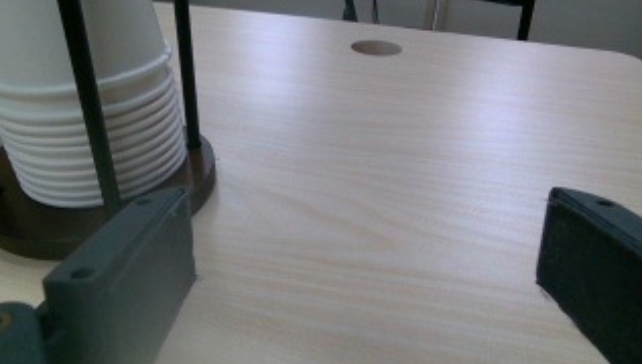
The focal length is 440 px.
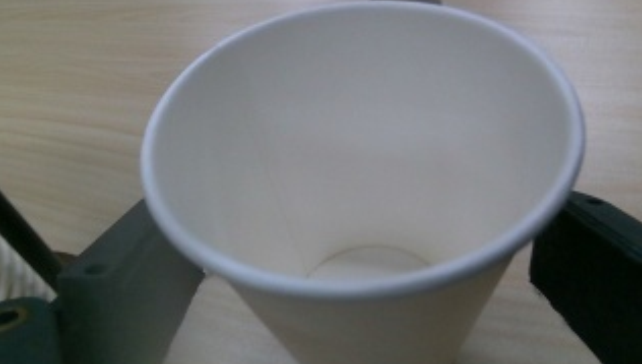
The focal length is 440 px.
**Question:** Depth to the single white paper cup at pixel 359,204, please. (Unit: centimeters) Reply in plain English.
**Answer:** It's about 12.7 cm away.

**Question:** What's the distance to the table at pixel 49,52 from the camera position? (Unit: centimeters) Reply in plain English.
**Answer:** 31.3 cm or so.

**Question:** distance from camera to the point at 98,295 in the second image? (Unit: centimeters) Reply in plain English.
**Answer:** Close to 6.2 cm.

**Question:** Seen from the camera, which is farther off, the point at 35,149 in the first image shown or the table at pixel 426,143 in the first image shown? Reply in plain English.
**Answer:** That's the table at pixel 426,143 in the first image shown.

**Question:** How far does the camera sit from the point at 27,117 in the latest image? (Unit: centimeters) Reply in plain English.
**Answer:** Roughly 25.9 cm.

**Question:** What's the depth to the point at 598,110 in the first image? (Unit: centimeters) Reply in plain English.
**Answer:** 31.6 cm.

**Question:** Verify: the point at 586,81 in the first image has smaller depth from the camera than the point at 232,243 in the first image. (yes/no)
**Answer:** No.

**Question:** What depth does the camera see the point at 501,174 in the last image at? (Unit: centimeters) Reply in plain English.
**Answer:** The camera is 8.3 cm from the point at 501,174 in the last image.

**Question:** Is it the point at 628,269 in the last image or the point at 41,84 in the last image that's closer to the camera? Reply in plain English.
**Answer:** Closer: the point at 628,269 in the last image

